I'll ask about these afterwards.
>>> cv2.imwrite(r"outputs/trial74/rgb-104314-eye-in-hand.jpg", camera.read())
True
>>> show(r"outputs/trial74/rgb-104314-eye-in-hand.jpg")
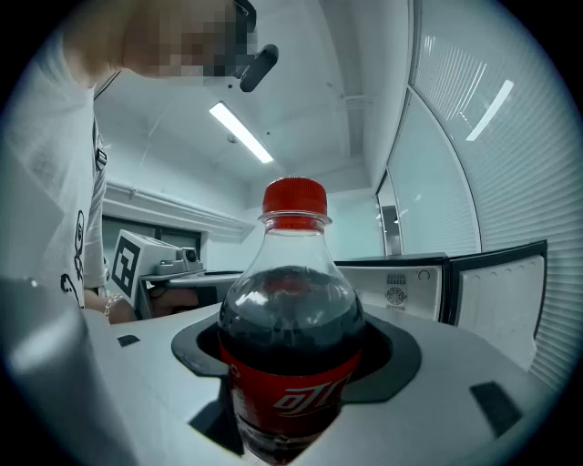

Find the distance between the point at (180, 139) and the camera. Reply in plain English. That's 5.9 feet.
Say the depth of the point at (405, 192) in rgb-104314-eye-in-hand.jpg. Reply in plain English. Its depth is about 3.7 feet.
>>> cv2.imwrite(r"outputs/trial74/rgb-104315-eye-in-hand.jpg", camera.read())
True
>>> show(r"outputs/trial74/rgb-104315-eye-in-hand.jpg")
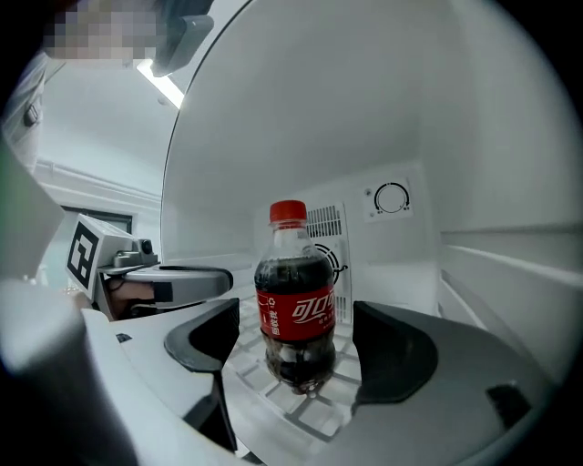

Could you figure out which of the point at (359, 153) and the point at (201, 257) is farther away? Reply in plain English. The point at (201, 257).
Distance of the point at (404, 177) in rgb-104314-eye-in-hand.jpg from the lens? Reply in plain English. Its depth is about 3.5 feet.
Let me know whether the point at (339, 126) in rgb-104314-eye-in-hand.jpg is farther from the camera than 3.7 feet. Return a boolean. true
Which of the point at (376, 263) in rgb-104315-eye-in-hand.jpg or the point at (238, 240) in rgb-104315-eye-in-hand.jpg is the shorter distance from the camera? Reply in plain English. The point at (376, 263) in rgb-104315-eye-in-hand.jpg, it seems.
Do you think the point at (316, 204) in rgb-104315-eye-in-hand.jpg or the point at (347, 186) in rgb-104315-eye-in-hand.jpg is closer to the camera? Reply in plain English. The point at (347, 186) in rgb-104315-eye-in-hand.jpg, it seems.
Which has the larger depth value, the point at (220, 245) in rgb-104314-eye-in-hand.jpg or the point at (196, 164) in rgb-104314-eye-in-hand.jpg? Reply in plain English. The point at (220, 245) in rgb-104314-eye-in-hand.jpg is more distant.
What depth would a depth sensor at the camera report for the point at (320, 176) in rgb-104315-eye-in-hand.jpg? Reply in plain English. Roughly 0.7 feet.
